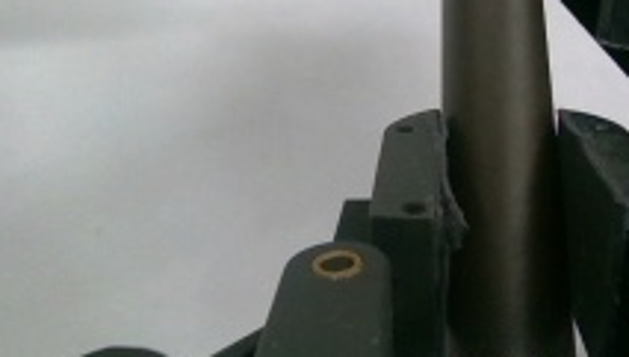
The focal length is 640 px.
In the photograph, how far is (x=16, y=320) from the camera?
138 millimetres

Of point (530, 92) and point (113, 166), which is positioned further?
point (113, 166)

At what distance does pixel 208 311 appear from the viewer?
15.9 centimetres

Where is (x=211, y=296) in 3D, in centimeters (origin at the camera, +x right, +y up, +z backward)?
(-2.4, -2.8, -16.2)

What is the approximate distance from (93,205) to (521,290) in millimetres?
110

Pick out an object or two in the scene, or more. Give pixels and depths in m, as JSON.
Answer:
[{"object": "handle", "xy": [494, 101], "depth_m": 0.090}]

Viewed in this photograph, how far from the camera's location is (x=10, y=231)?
0.148m

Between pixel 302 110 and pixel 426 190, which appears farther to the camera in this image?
pixel 302 110

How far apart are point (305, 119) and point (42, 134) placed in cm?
8.0

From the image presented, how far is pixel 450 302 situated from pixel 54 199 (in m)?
0.104

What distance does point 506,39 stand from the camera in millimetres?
92

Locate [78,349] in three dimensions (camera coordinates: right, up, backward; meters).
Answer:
(-0.046, -0.034, -0.140)

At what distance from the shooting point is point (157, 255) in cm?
16.1

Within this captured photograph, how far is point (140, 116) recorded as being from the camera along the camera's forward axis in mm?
183

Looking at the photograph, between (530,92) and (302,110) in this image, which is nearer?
(530,92)

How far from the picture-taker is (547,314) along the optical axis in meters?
0.083

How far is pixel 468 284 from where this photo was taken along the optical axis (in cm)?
8.7
